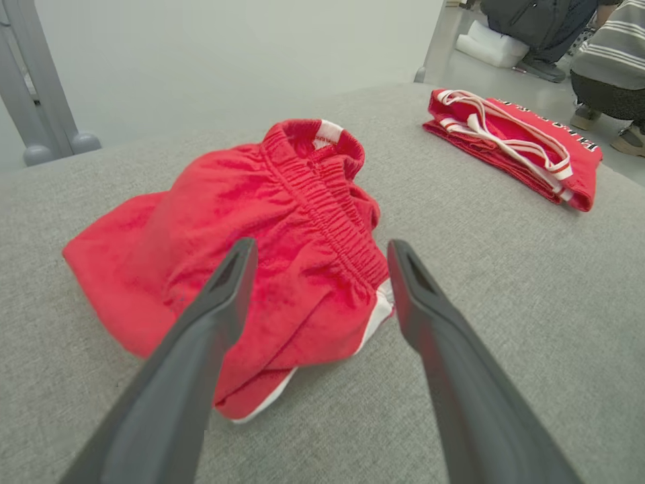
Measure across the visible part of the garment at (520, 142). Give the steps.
True size ≈ 18.9 cm
Edge pixels: (432, 92), (595, 184)
Apparent size = √((595 - 432)² + (184 - 92)²) = 187 px
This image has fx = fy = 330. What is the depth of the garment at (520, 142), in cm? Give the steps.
Depth = focal length · true size / apparent size = 330 · 18.9 / 187 = 33.4 cm
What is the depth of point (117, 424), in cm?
5.3
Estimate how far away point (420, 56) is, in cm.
100.0
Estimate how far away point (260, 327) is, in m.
0.114
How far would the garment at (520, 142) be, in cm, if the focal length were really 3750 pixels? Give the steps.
Depth = focal length · true size / apparent size = 3750 · 18.9 / 187 = 379.0 cm
